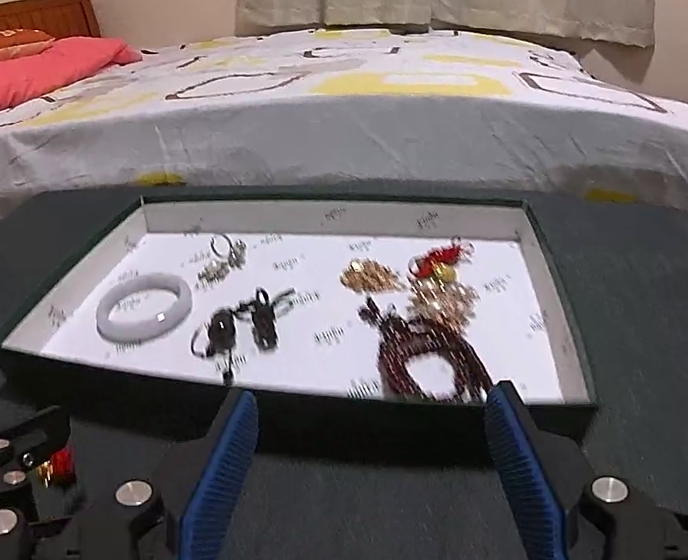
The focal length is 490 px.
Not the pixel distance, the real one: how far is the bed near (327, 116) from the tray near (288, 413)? Roughly 43 centimeters.
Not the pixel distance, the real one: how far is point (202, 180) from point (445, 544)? Roughly 54 centimeters.
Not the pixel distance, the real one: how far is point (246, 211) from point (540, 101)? Roughly 36 centimeters.
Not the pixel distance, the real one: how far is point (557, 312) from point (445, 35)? Roughly 159 centimeters.
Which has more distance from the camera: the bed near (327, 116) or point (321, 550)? The bed near (327, 116) is more distant.
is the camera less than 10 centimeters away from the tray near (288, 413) No
